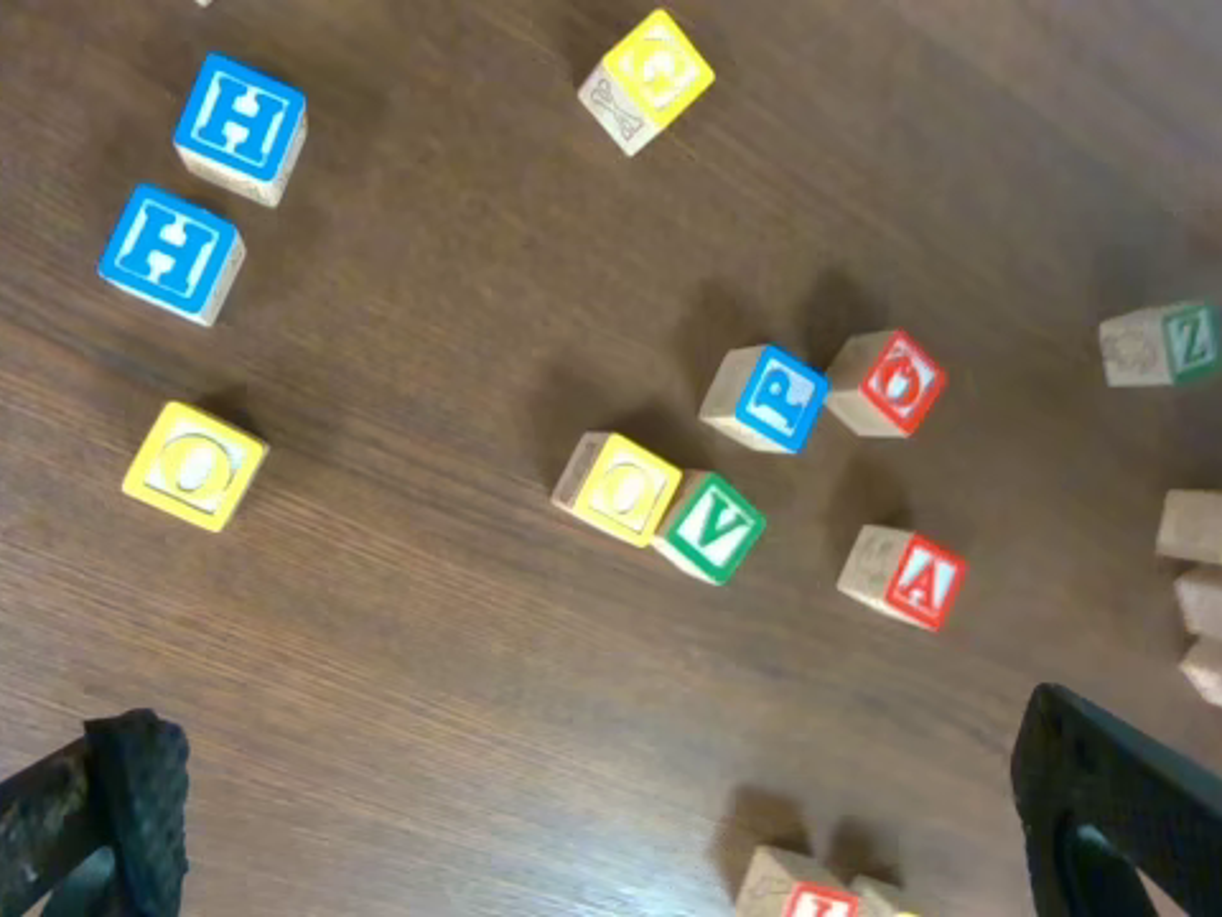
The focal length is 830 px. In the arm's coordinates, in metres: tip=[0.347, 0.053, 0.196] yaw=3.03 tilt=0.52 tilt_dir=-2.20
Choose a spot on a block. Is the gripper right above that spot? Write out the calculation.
Block: pixel (197, 462)
Going straight down, the gripper lands at: (411, 547)
Gap right in the picture ≈ -0.066 m
Gap up in the picture ≈ 0.030 m
Picture right, in the arm's axes = (cos(yaw), sin(yaw)) = (cos(3.03), sin(3.03)) = (-0.994, 0.111)
Picture up, in the arm's axes = (-sin(yaw), cos(yaw)) = (-0.111, -0.994)
Move = gap right × picture right + gap up × picture up = -0.066 × (-0.994, 0.111) + 0.030 × (-0.111, -0.994) = (0.062, -0.037) m
Target = tip + move = (0.347, 0.053) + (0.062, -0.037) = (0.409, 0.016) m
Distance to move = √(0.062² + (-0.037)²) = 0.072 m
Lined up (within 0.02 m)? 0.072 ≥ 0.02, so no
